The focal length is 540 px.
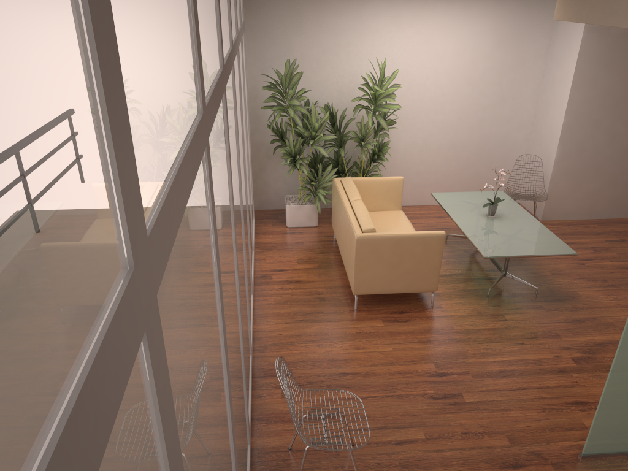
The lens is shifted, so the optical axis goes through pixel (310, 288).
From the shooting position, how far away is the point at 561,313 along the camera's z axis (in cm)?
537

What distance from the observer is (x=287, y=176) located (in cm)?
763

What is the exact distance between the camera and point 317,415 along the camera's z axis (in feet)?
11.4

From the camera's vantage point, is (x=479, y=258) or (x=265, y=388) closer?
(x=265, y=388)

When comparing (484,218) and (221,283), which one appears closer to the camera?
(221,283)

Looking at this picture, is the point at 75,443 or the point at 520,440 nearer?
the point at 75,443

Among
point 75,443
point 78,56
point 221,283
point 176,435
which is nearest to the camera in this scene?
point 75,443

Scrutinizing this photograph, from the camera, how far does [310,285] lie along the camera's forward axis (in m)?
5.85

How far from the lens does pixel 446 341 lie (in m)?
4.92

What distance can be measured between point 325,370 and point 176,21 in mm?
3603

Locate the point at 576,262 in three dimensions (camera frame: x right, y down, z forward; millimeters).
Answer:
(3129, -305, 6364)

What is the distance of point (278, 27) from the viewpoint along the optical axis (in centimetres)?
670

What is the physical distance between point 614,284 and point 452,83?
3.31 metres

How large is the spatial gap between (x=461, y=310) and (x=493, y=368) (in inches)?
37.3

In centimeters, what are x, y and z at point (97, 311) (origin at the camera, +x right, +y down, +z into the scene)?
(-23, 2, 58)

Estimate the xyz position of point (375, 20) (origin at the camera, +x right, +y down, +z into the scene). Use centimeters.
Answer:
(81, -334, 675)

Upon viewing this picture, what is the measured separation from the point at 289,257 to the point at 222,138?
4095 millimetres

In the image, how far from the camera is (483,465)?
3.65 meters

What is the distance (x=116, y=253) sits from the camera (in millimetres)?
665

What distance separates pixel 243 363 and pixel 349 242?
2407 millimetres

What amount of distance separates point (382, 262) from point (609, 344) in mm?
2176

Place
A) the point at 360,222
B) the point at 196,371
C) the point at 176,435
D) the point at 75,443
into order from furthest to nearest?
the point at 360,222
the point at 196,371
the point at 176,435
the point at 75,443

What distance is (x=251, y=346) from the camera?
4.64 metres
